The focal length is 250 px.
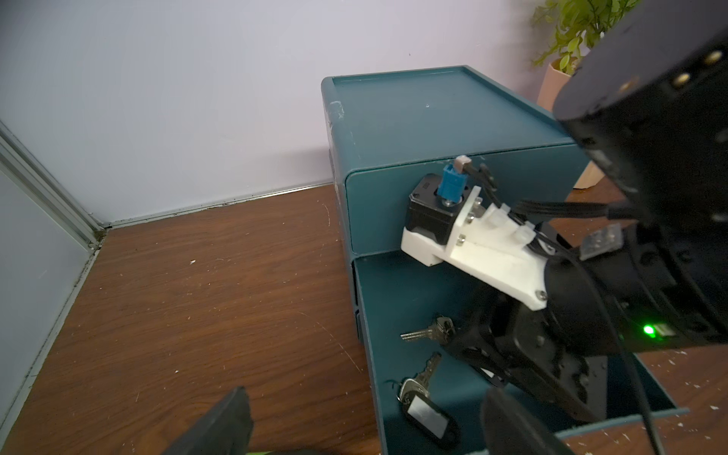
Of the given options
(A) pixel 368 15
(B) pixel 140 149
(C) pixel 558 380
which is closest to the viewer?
(C) pixel 558 380

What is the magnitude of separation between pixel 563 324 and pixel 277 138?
0.519m

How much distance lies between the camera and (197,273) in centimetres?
40.9

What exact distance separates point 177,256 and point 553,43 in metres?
0.818

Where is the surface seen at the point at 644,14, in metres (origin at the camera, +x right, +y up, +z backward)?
(0.099, 0.077, -0.091)

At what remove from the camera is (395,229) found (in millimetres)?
202

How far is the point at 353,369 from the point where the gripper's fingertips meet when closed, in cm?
22.6

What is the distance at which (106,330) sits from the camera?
0.350m

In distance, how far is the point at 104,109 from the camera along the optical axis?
406mm

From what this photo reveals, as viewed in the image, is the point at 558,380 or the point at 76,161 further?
the point at 76,161

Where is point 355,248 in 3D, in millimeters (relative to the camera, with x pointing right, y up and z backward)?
(-7, -1, -206)

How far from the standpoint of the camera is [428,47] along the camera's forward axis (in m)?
0.473

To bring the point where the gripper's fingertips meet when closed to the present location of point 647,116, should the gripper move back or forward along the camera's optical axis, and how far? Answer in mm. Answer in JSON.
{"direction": "back", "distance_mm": 25}

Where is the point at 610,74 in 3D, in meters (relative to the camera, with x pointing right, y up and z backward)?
(0.082, 0.054, -0.085)

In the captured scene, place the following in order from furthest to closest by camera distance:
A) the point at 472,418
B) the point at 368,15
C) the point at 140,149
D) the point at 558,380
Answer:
the point at 140,149, the point at 368,15, the point at 472,418, the point at 558,380

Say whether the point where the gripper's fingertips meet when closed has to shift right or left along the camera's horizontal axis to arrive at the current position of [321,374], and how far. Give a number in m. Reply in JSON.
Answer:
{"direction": "left", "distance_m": 0.051}

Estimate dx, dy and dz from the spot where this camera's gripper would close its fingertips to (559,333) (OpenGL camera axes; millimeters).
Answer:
(107, 7, -44)

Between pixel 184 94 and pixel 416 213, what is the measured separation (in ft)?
1.560

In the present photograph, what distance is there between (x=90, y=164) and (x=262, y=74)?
1.102 feet

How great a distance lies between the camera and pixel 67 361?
0.322m

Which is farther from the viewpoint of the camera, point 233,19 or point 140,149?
point 140,149

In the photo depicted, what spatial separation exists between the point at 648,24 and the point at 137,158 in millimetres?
638

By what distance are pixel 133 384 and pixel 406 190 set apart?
14.82 inches

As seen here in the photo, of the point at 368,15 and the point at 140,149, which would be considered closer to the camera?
the point at 368,15

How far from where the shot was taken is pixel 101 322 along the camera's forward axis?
357 mm

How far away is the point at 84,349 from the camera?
0.332 m

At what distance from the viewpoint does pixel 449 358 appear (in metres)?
0.232
